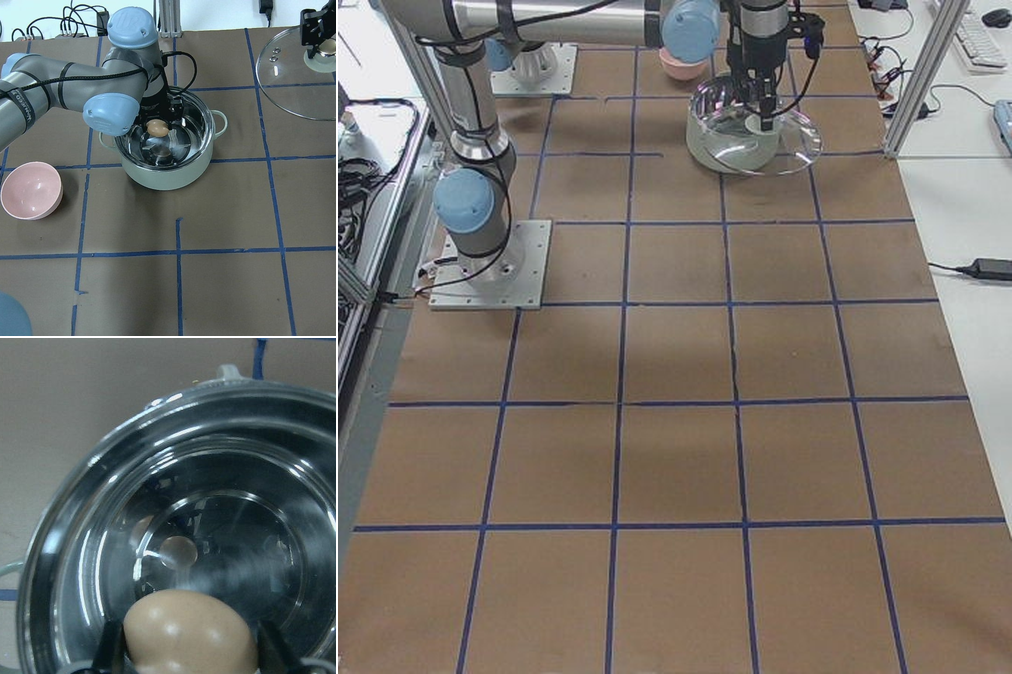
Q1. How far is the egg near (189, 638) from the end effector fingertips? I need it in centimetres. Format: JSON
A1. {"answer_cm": 2.4}

